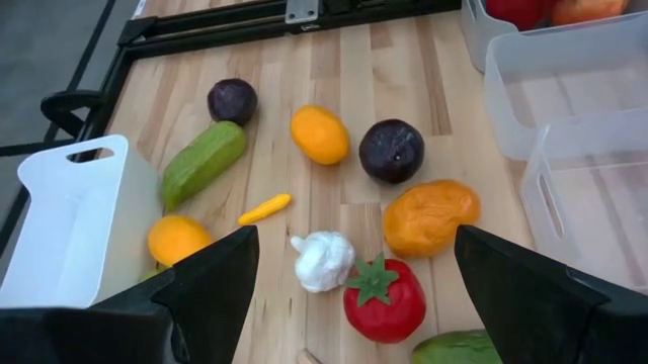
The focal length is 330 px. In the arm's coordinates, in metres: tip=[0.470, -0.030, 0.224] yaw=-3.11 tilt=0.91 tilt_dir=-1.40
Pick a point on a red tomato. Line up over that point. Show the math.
Red tomato: at (385, 301)
Spot straight below the gripper: (378, 322)
Error right in the picture: about 0.006 m
Error up in the picture: about 0.014 m
Picture right, in the arm's axes = (cos(yaw), sin(yaw)) = (cos(-3.11), sin(-3.11)) = (-1.000, -0.032)
Picture up, in the arm's axes = (-sin(yaw), cos(yaw)) = (0.032, -1.000)
Move = error right * picture right + error up * picture up = 0.006 * (-1.000, -0.032) + 0.014 * (0.032, -1.000) = (-0.006, -0.014) m
Target = tip + move = (0.470, -0.030) + (-0.006, -0.014) = (0.464, -0.044) m
Length of the move = sqrt((-0.006)^2 + (-0.014)^2) = 0.015 m
Lined up before the move (within 0.02 m)? 0.015 < 0.02, so yes
